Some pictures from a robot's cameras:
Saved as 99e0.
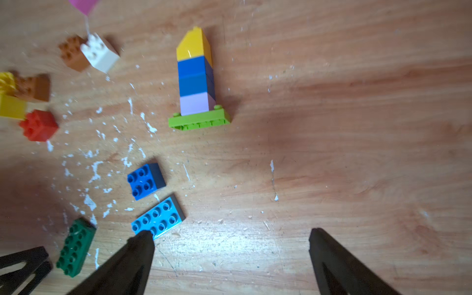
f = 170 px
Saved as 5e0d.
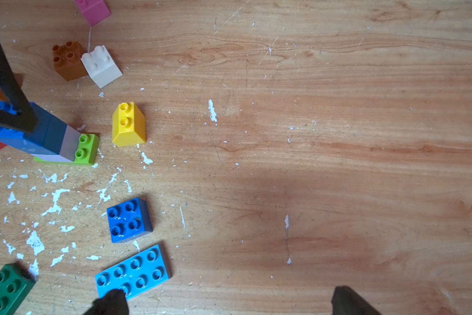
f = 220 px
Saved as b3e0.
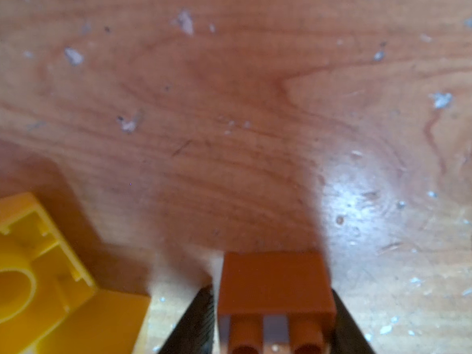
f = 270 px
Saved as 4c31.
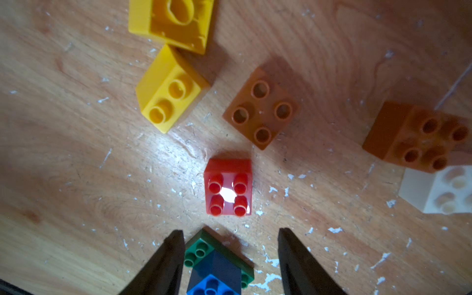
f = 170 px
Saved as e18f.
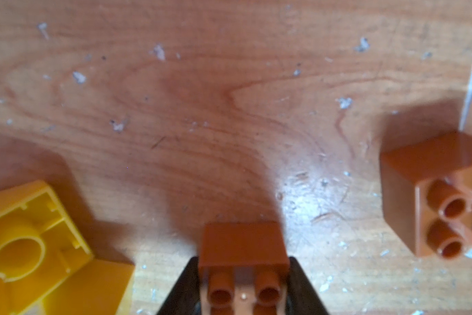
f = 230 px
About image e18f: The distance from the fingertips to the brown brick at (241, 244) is 1.6 centimeters.
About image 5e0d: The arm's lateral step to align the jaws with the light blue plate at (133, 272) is 9.0 centimeters to the left.
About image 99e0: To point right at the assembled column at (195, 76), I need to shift 4.0 centimeters to the left and 6.8 centimeters up.
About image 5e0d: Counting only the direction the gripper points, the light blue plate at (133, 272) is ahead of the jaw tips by 8.0 centimeters.
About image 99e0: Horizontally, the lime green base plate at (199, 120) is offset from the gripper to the left.
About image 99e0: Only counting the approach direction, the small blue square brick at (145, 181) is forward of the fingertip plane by 9.2 centimeters.
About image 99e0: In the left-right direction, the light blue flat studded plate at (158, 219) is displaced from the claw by 8.9 centimeters to the left.
